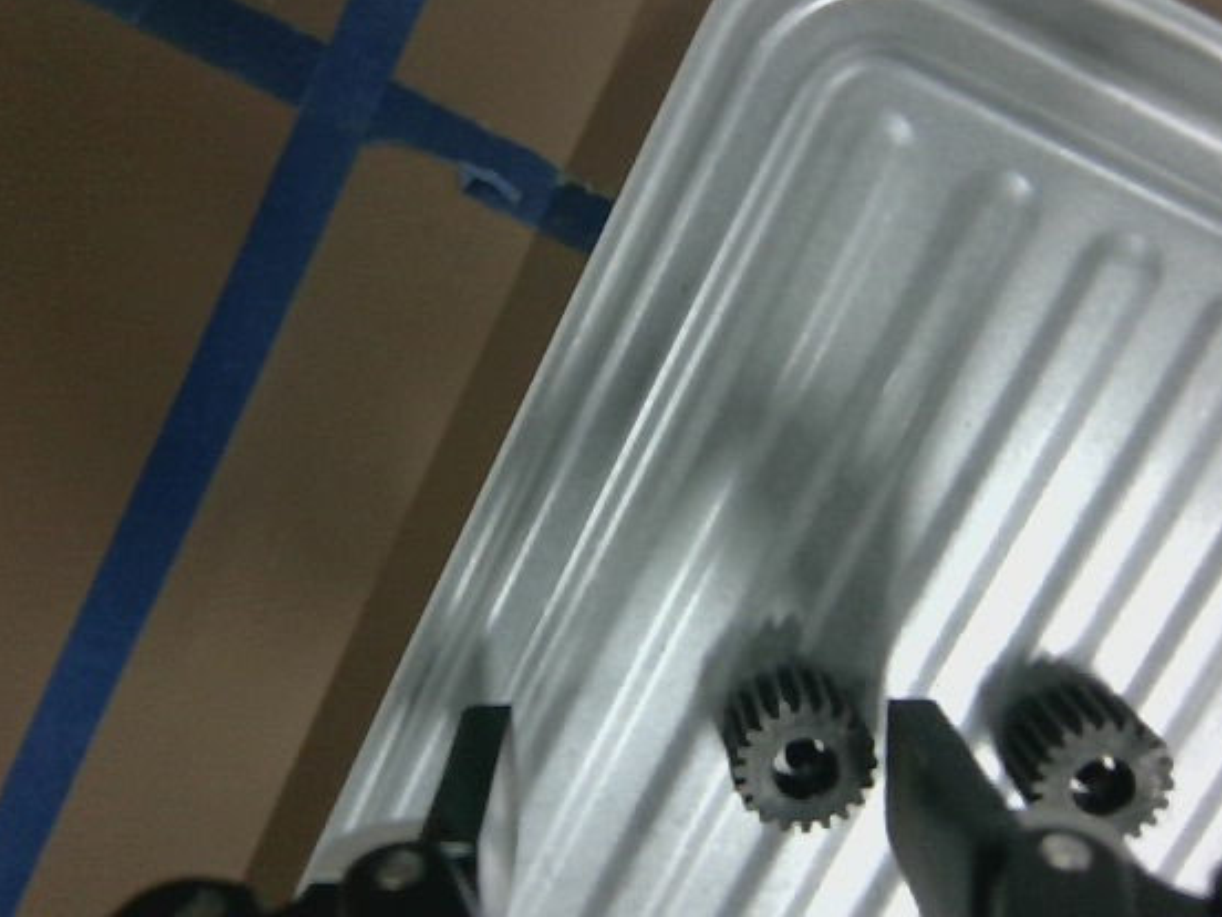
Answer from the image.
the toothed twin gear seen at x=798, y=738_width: 2.1 cm
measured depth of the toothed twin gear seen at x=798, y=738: 15.1 cm
